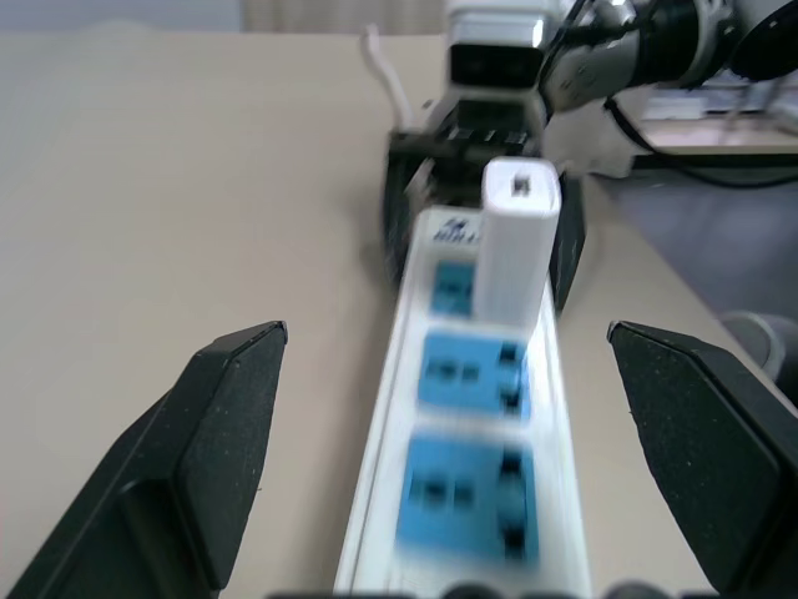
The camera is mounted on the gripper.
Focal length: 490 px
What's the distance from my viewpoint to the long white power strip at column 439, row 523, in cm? 12.0 centimeters.
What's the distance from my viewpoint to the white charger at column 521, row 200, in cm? 14.4 centimeters.
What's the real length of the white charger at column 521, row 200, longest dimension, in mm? 55 millimeters.
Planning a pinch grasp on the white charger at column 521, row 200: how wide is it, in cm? 2.2 centimeters.
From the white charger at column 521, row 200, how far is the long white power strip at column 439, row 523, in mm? 91 millimeters.
